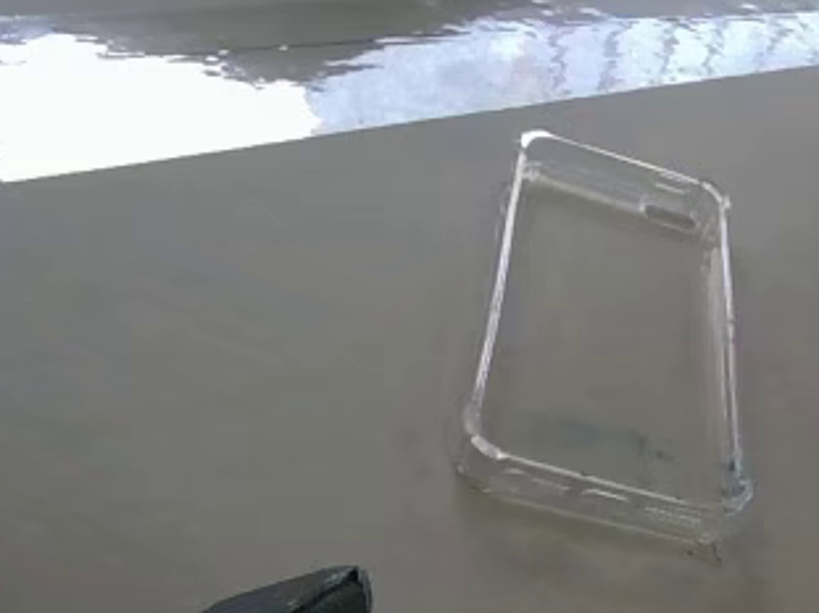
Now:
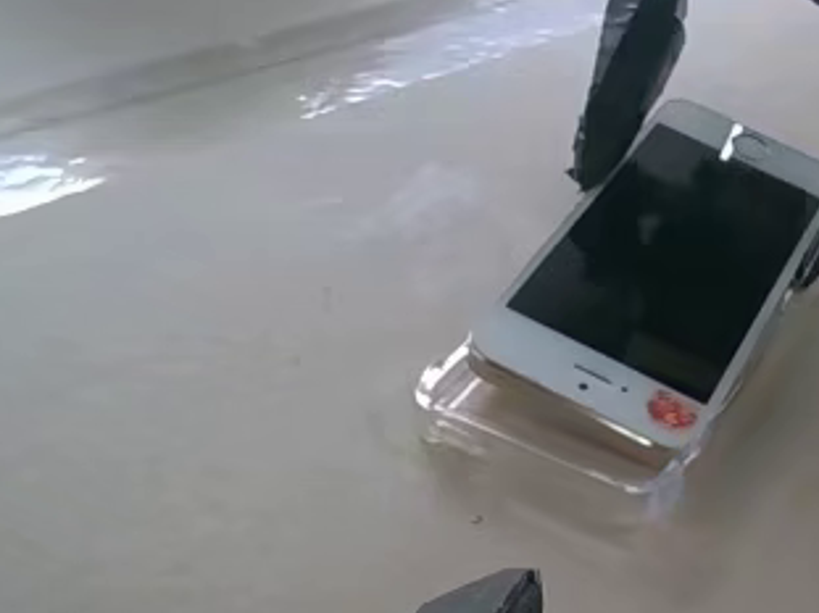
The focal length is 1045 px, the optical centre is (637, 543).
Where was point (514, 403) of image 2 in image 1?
moved
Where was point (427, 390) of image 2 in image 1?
moved
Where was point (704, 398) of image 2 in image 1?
moved
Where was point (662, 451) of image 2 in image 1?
moved
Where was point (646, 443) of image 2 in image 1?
moved
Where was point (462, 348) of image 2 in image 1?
moved
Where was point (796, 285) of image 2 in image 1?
moved
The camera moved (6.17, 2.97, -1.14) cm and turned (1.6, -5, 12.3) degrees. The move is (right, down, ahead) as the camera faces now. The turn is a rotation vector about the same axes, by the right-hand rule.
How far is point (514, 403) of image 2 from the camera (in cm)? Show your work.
In image 1: it moved, so can't triangulate
Depth by eye ≈ 22.1 cm
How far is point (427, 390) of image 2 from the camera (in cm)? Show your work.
In image 1: it moved, so can't triangulate
Depth by eye ≈ 22.2 cm
